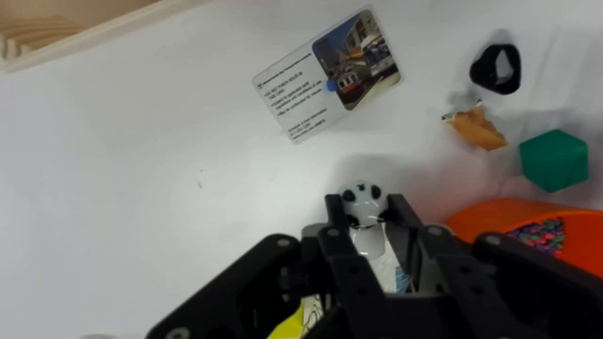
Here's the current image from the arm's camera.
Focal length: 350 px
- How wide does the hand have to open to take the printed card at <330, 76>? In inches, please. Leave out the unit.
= 2.1
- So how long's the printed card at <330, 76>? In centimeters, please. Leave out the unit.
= 8.5
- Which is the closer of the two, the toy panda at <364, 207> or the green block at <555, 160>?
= toy panda
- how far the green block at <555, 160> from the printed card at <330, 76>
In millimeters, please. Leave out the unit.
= 161
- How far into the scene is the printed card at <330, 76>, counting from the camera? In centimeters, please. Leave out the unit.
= 22.1
